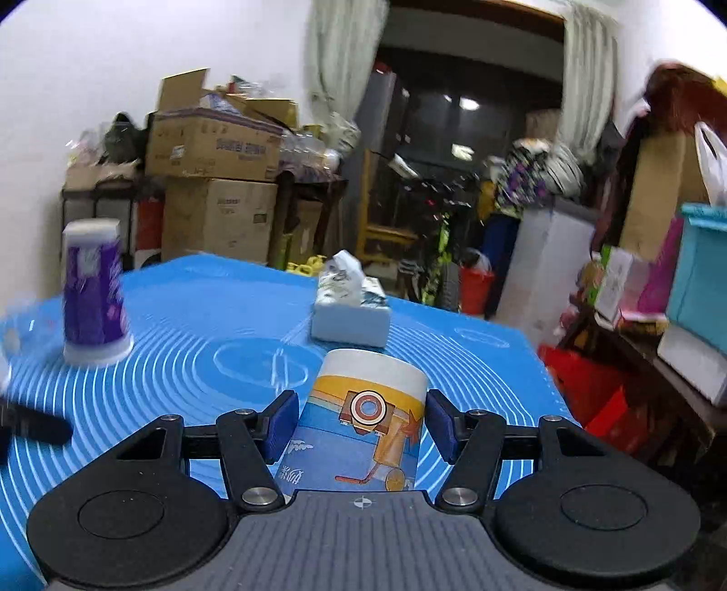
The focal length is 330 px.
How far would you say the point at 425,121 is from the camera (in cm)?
281.1

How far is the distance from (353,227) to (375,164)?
0.48 meters

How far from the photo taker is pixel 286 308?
46.9 centimetres

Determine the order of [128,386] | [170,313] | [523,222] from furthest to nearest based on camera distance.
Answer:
1. [523,222]
2. [170,313]
3. [128,386]

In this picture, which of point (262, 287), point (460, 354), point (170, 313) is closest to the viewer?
point (170, 313)

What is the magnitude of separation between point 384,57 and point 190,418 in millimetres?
3528

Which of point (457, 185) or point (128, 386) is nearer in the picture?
point (128, 386)

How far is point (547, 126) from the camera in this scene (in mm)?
1940

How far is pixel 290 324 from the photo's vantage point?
16.45 inches

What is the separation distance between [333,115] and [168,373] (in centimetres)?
199.7

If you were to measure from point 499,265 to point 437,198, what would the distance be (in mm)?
877

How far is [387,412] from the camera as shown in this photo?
0.11 metres

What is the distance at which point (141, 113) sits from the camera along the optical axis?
1.03m

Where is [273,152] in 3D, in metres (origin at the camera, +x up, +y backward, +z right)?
(0.654, -1.190, -0.344)

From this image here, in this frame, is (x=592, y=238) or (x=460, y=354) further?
(x=592, y=238)

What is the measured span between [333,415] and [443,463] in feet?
0.52

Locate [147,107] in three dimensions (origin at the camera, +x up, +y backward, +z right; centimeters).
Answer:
(91.3, -103.9, -92.2)

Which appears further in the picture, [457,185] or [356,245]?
[356,245]

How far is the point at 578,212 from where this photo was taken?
3.844 feet

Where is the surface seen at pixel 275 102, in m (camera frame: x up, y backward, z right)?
(0.909, -1.188, -0.359)

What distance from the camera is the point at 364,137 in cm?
215.0

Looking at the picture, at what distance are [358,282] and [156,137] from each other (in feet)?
3.37

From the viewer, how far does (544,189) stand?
1.74m
